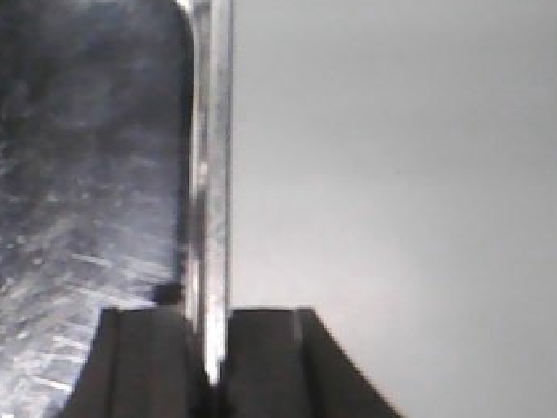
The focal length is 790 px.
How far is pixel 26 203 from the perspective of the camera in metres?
0.14

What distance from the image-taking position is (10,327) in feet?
0.45

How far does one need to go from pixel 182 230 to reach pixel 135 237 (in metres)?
0.02

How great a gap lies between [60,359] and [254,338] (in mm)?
50

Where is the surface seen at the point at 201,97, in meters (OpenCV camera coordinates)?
(-0.017, -0.025, 0.176)

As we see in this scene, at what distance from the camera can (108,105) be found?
14.7cm

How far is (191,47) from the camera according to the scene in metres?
0.18

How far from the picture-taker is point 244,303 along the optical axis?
1.71 metres

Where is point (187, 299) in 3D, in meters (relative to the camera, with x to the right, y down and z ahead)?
(-0.019, 0.019, 0.167)

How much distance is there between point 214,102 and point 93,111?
0.04 metres

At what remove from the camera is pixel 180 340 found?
4.14 inches

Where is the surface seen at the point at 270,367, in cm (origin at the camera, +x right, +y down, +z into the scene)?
(-0.1, 2.0, 10.3)

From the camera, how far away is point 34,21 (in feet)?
0.50

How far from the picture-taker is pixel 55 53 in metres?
0.15

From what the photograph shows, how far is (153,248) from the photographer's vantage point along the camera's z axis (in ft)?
0.50
